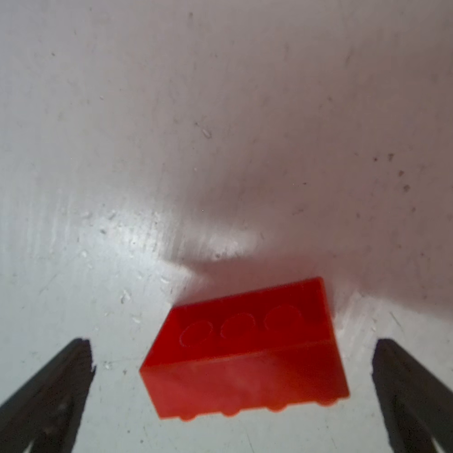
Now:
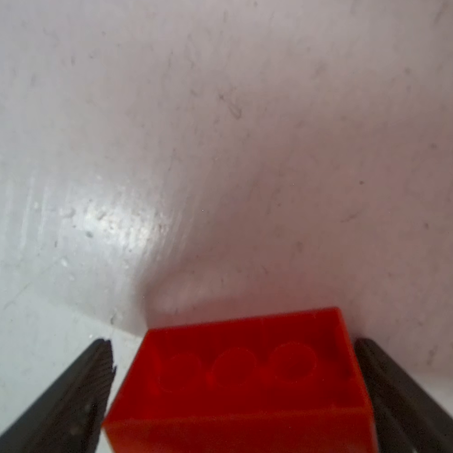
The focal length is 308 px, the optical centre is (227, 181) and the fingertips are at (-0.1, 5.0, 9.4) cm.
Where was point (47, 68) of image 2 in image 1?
[70, 107]
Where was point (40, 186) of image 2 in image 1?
[65, 195]
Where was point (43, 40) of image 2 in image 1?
[67, 88]
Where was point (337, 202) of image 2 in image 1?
[287, 199]
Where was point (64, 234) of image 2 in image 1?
[84, 232]
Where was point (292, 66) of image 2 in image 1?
[246, 99]
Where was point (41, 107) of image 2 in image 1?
[66, 136]
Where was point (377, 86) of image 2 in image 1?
[309, 111]
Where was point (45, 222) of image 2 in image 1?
[70, 223]
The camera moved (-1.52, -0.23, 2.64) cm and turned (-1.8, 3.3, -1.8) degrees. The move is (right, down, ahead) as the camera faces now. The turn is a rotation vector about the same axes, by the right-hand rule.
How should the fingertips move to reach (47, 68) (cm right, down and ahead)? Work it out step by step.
Same point in image 1: (70, 107)
Lens distortion: small
Corrected for the turn = (70, 107) rotated by (1.8, -3.3, 1.8) degrees = (48, 89)
Disparity in y = 89 - 68 = 21 px
Pixels from centre = 89 - 181 = -92 px
Depth = (focal length * move down - pixels from centre * move ahead) / disparity = (308 * (-0.23) - (-92) * 2.64) / 21 = (-70.84 - (-242.88)) / 21 = 172.04 / 21 = 8.2 cm
Right of the camera: about -4.8 cm
Down from the camera: about -2.8 cm
Offset = (right, down, depth) - fingertips = (-4.8, -2.8, 8.2) - (-0.1, 5.0, 9.4) = (-4.7, -7.8, -1.2) cm
Would closing now pinch that exact spot? no
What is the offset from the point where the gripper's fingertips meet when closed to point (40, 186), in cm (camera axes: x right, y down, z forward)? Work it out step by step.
Same point in image 1: (65, 195)
Lens distortion: small
Corrected for the turn = (65, 195) rotated by (1.8, -3.3, 1.8) degrees = (42, 180)
Disparity in y = 180 - 186 = -6 px, too small to triangulate
Estimated depth: about 9.5 cm
Right of the camera = (x - centre x) * depth / focal length = (40 - 227) * 9.5 / 308 = -5.8 cm
Down from the camera = (y - centre y) * depth / focal length = (186 - 181) * 9.5 / 308 = 0.2 cm
Offset = (right, down, depth) - fingertips = (-5.8, 0.2, 9.5) - (-0.1, 5.0, 9.4) = (-5.7, -4.8, 0.1) cm
Would closing now pinch that exact spot? no
